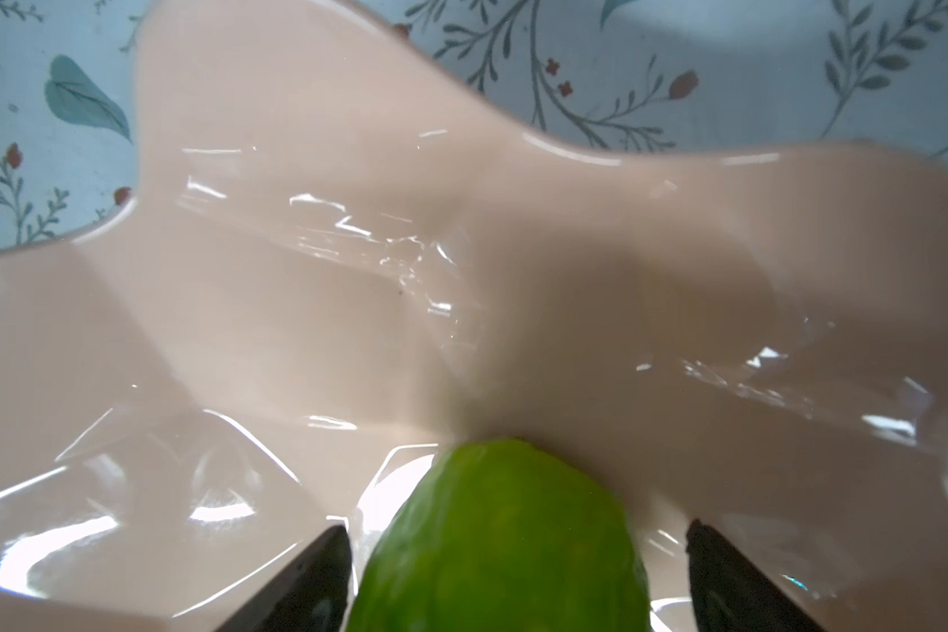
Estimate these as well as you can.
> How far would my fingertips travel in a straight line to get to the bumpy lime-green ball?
2.5 cm
